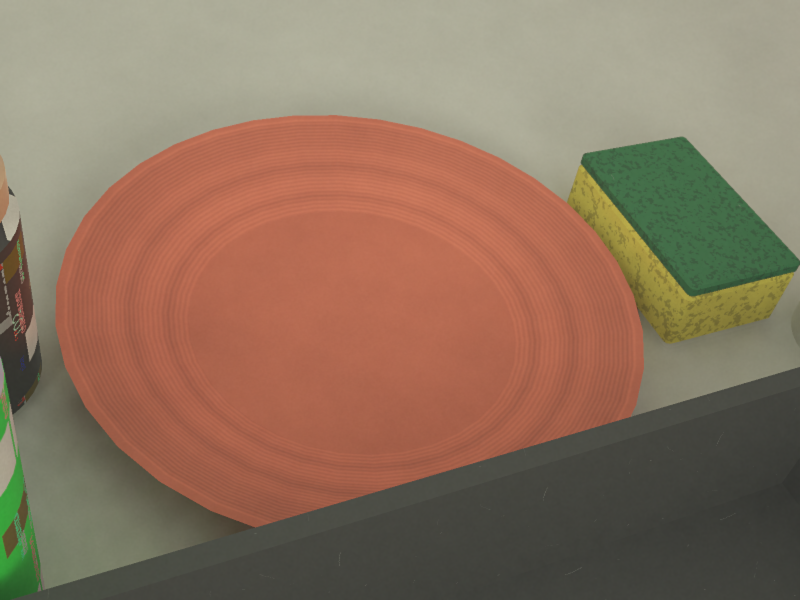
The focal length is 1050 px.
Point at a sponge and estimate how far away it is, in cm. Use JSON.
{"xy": [682, 238], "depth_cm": 46.5}
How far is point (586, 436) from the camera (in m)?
0.33
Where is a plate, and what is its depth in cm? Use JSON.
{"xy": [338, 313], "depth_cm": 45.0}
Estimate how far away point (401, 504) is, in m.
0.30
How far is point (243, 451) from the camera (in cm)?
38.6
